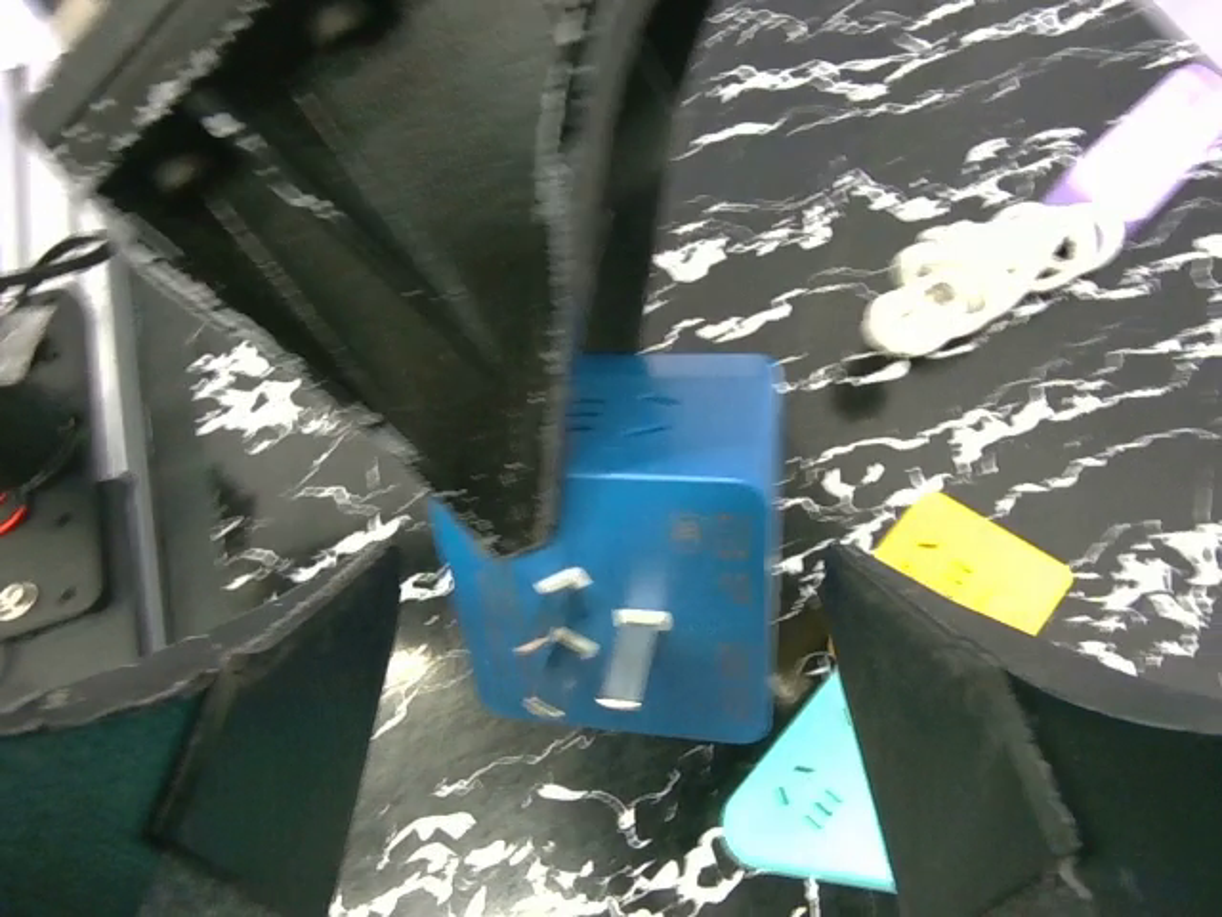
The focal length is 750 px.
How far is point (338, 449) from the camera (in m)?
0.393
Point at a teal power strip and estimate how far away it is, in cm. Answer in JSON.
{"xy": [799, 820], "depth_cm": 28.9}
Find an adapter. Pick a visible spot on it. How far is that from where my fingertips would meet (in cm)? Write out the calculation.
Where the fingertips would meet: pixel (609, 564), depth ~ 14.9 cm
Adapter: pixel (631, 625), depth ~ 13.5 cm
Forward = object depth - fingertip depth = 13.5 - 14.9 = -1.4 cm
Right of the fingertips ~ 0.4 cm
Down from the fingertips ~ 0.9 cm
Distance = sqrt(forward**2 + right**2 + down**2) = sqrt((-1.4)**2 + 0.4**2 + 0.9**2) = 1.7 cm
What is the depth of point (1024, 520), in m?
0.378
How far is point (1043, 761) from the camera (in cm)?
7.3
